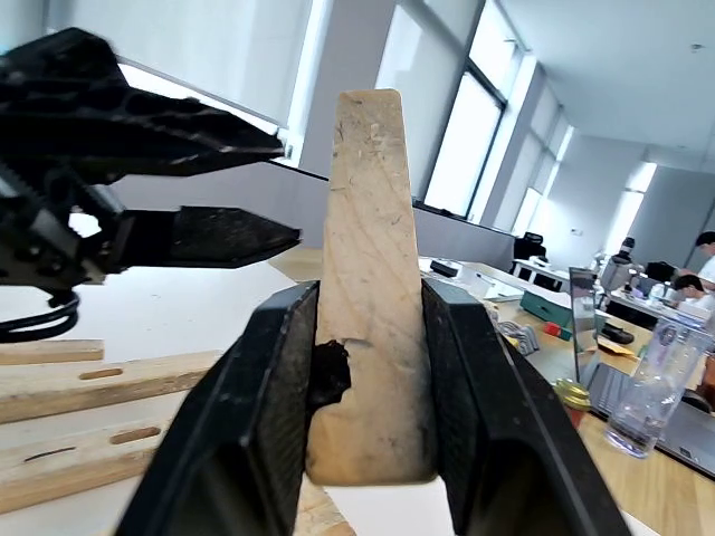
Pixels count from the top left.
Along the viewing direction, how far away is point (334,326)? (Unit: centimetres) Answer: 8.3 centimetres
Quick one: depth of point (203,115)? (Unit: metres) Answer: 0.117 metres
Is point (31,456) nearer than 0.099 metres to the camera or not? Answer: no
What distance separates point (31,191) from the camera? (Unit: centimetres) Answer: 10.7 centimetres
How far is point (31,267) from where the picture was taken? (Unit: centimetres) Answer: 11.3 centimetres
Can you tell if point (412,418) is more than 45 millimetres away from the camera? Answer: yes
